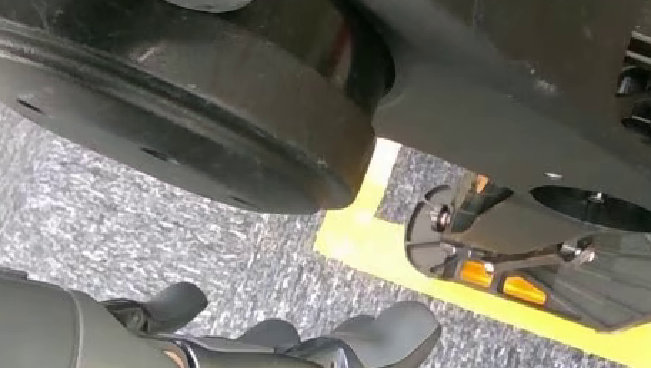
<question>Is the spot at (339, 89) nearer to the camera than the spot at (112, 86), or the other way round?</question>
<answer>spot at (112, 86)</answer>
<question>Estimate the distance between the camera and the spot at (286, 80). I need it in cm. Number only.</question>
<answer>13.6</answer>
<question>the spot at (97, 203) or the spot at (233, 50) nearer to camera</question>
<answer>spot at (233, 50)</answer>
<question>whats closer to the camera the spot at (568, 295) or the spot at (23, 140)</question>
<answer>spot at (568, 295)</answer>
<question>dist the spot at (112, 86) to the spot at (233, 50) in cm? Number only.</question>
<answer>2.7</answer>
